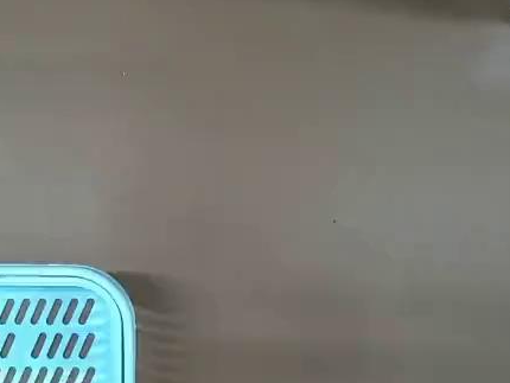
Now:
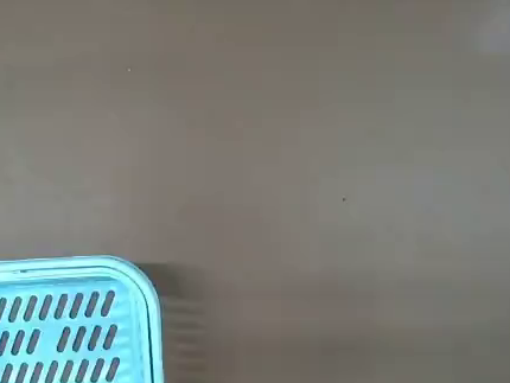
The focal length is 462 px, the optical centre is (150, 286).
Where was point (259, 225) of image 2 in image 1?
[245, 241]
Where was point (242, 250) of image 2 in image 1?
[227, 265]
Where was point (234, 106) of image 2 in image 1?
[227, 118]
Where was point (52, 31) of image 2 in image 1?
[46, 29]
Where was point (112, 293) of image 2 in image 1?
[91, 301]
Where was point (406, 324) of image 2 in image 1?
[388, 350]
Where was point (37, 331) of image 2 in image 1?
[12, 335]
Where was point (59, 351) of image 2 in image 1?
[34, 357]
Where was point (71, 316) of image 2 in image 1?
[48, 321]
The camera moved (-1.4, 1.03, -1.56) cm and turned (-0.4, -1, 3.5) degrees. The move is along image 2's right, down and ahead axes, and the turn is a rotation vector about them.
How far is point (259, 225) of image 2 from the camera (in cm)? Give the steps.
Match in image 1: (245, 241)
Lens distortion: small
Corrected for the turn = (245, 241) rotated by (0.4, 1, -3.5) degrees = (250, 232)
Disparity in x = 250 - 259 = -9 px, too small to triangulate
Estimated depth ~ 62.7 cm
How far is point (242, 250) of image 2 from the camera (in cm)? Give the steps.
Match in image 1: (227, 265)
Lens distortion: small
Corrected for the turn = (227, 265) rotated by (0.4, 1, -3.5) degrees = (234, 257)
Disparity in x = 234 - 242 = -8 px, too small to triangulate
Estimated depth ~ 63.2 cm
